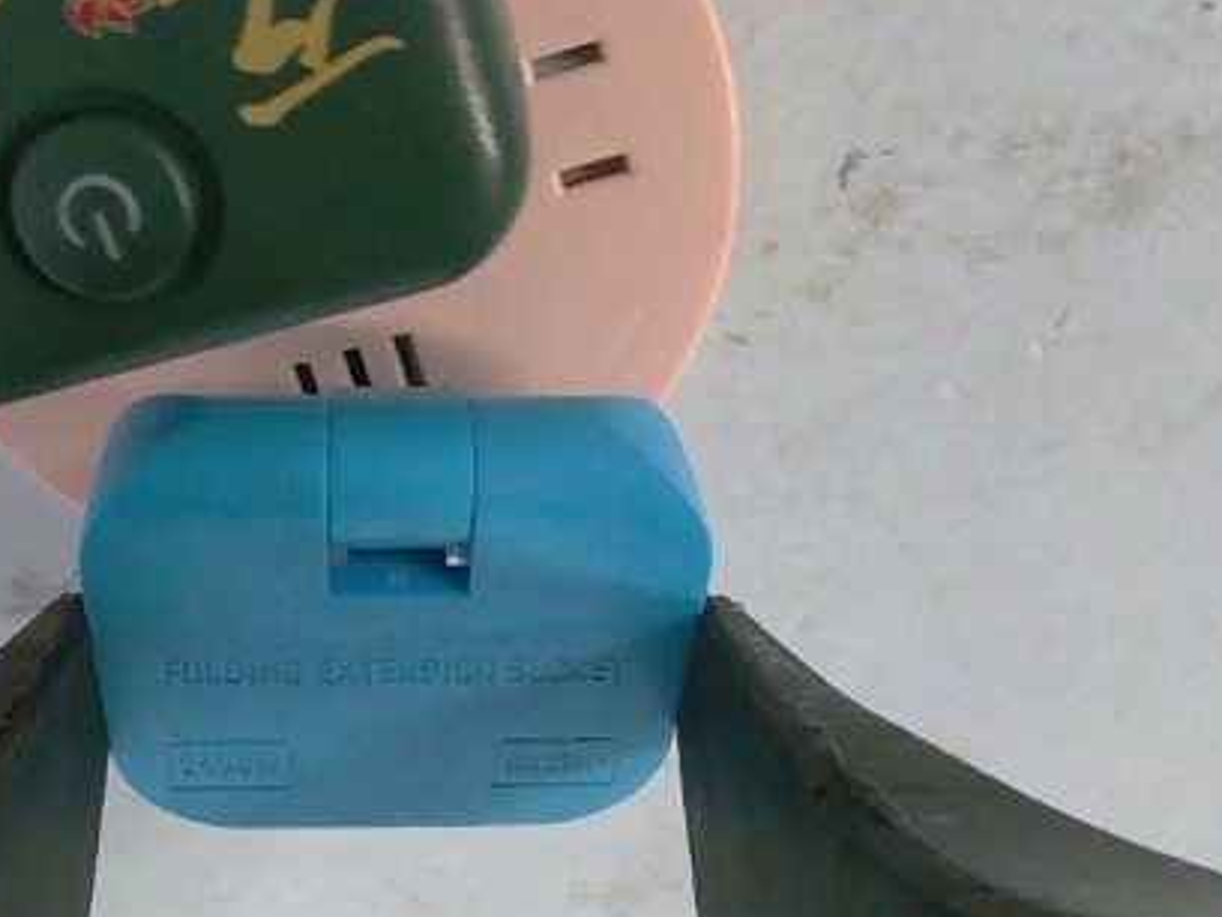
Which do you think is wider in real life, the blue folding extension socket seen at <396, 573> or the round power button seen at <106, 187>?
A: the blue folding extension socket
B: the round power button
A
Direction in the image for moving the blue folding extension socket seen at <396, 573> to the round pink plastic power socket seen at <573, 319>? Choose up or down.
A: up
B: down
A
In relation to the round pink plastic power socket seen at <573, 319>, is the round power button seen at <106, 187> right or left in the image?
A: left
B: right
A
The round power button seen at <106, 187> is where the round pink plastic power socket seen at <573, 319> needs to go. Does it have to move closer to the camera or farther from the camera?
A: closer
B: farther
A
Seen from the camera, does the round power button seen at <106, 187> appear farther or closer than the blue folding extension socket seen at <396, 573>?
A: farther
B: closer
B
